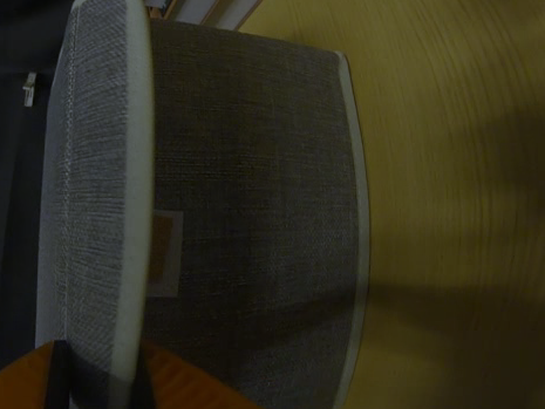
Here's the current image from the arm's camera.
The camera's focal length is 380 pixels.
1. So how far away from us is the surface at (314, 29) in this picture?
29.0cm
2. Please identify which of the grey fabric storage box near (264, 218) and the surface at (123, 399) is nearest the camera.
the surface at (123, 399)
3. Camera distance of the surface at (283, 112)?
21.4cm
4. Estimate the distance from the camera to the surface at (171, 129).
16.9cm
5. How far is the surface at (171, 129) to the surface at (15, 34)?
91.3cm
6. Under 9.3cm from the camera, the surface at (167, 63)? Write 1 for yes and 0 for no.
0
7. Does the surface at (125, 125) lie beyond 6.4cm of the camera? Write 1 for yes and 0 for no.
1
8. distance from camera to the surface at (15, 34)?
72.0cm
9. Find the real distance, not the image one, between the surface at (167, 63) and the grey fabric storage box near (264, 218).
10.0cm
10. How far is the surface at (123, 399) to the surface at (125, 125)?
9.8cm
